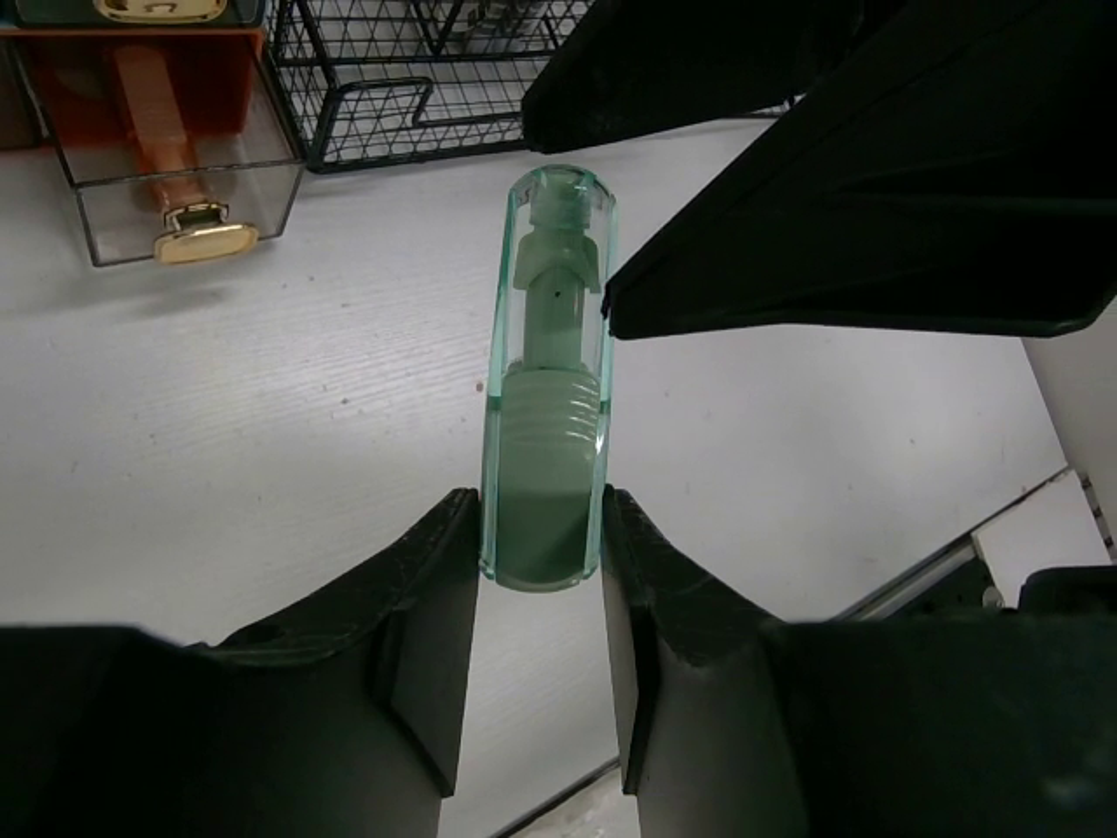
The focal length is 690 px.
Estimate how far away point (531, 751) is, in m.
0.330
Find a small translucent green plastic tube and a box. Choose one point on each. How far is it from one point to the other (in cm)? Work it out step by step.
Small translucent green plastic tube: at (552, 344), depth ~ 12.6 cm
Box: at (187, 178), depth ~ 24.6 cm
Difference in the image plane ~ 15.4 cm
Depth difference = 24.6 - 12.6 = 12.0 cm
Distance = sqrt(difference in the image plane**2 + depth difference**2) = sqrt(15.4**2 + 12.0**2) = 19.5 cm
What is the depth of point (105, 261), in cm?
28.0
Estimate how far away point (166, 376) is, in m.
0.291
